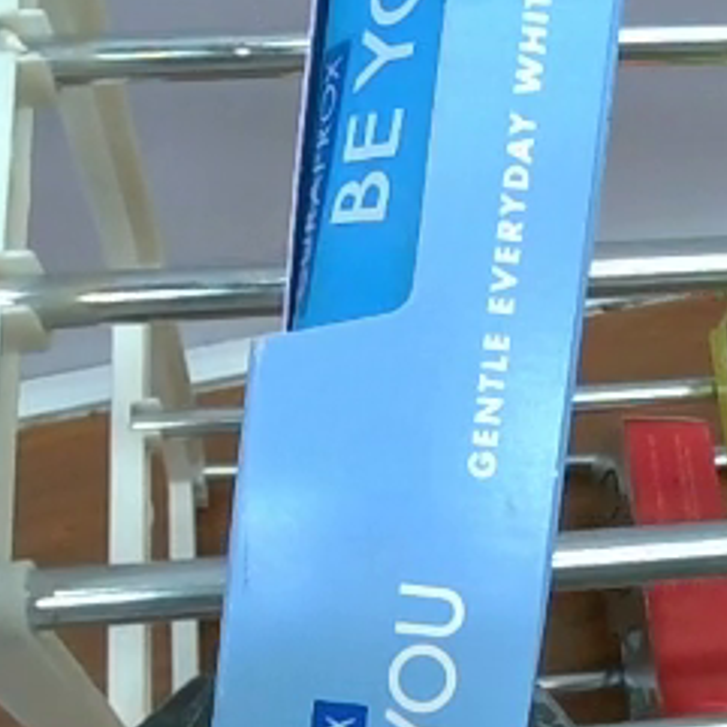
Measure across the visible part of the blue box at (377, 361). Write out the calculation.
True size ≈ 3.3 cm
Edges: (262, 347), (570, 386)
Size in pixels = √((570 − 262)² + (386 − 347)²) = 310 px
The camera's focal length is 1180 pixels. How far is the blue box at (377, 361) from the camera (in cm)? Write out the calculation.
Distance = focal length × true size / size in pixels = 1180 × 3.3 / 310 = 12.6 cm
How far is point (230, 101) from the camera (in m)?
0.484
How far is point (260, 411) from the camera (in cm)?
12.6
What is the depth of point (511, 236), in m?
0.125
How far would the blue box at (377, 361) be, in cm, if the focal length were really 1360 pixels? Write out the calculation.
Distance = focal length × true size / size in pixels = 1360 × 3.3 / 310 = 14.5 cm
